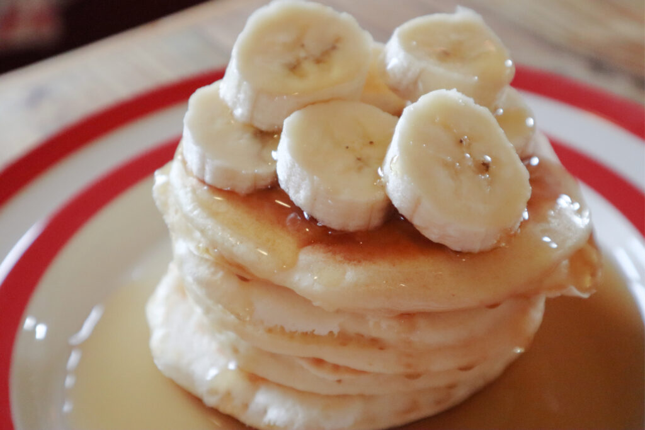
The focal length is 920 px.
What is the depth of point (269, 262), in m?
0.204
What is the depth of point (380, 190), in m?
0.203
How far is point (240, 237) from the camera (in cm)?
20.9
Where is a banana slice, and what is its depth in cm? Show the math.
Pixel: (456, 172)
Edges: (416, 102), (496, 243)
Size in the image = √((496 − 416)² + (243 − 102)²) = 162 px
Real size ≈ 3.5 cm
Distance = focal length × real size ÷ size in the image = 920 × 3.5 ÷ 162 = 19.9 cm
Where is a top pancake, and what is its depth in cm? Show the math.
Pixel: (383, 249)
Edges: (170, 230), (596, 262)
Size in the image = √((596 − 170)² + (262 − 230)²) = 427 px
Real size ≈ 9.5 cm
Distance = focal length × real size ÷ size in the image = 920 × 9.5 ÷ 427 = 20.5 cm
